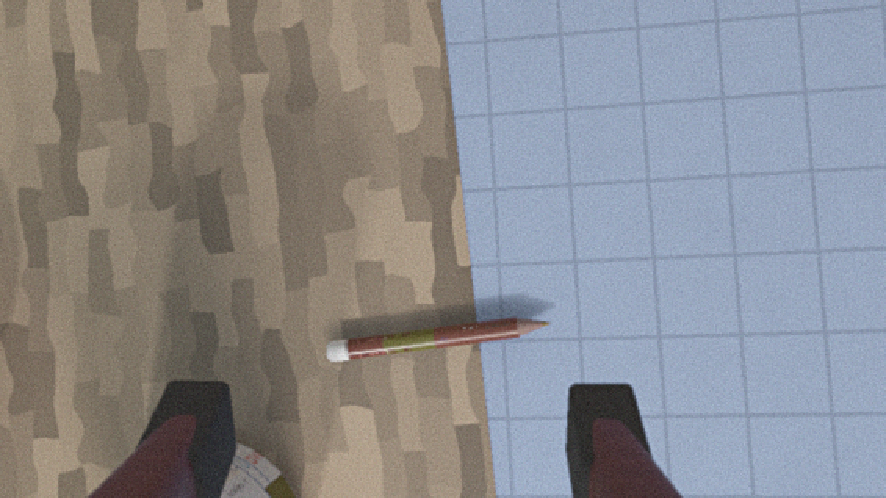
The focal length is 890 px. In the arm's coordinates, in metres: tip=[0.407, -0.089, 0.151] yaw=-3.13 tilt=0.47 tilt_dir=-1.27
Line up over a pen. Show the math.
Pen: pixel (431, 339)
Where the gripper would land: (514, 289)
Gap right in the image ≈ -0.030 m
Gap up in the image ≈ -0.018 m
Image right, in the arm's axes = (cos(yaw), sin(yaw)) = (cos(-3.13), sin(-3.13)) = (-1.000, -0.012)
Image up, in the arm's axes = (-sin(yaw), cos(yaw)) = (0.012, -1.000)
Move = gap right × image right + gap up × image up = -0.030 × (-1.000, -0.012) + (-0.018) × (0.012, -1.000) = (0.030, 0.018) m
Goal = tip + move = (0.407, -0.089) + (0.030, 0.018) = (0.437, -0.071) m
Length of the move = √(0.030² + 0.018²) = 0.035 m
Already lined up (within 0.02 m)? 0.035 ≥ 0.02, so no
